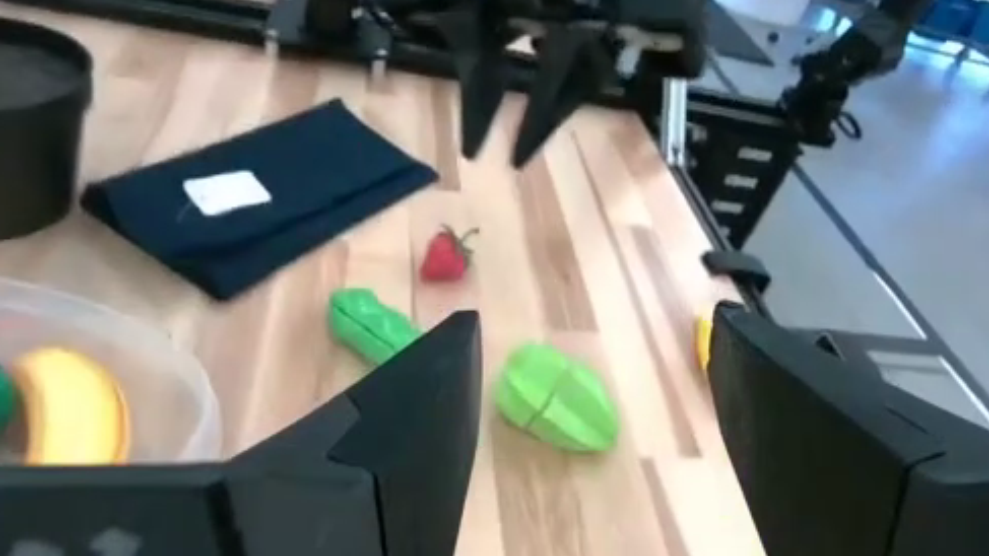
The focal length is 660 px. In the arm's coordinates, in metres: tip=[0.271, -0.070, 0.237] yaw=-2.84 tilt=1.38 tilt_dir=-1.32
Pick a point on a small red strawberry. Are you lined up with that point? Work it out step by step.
Small red strawberry: at (451, 256)
Spot straight below the gripper: below the picture
Offset right in the picture ≈ -0.014 m
Offset up in the picture ≈ 0.296 m
Picture right, in the arm's axes = (cos(yaw), sin(yaw)) = (cos(-2.84), sin(-2.84)) = (-0.955, -0.297)
Picture up, in the arm's axes = (-sin(yaw), cos(yaw)) = (0.297, -0.955)
Move = offset right × picture right + offset up × picture up = -0.014 × (-0.955, -0.297) + 0.296 × (0.297, -0.955) = (0.101, -0.279) m
Target = tip + move = (0.271, -0.070) + (0.101, -0.279) = (0.372, -0.349) m
Distance to move = √(0.101² + (-0.279)²) = 0.297 m
Lined up (within 0.02 m)? 0.297 ≥ 0.02, so no
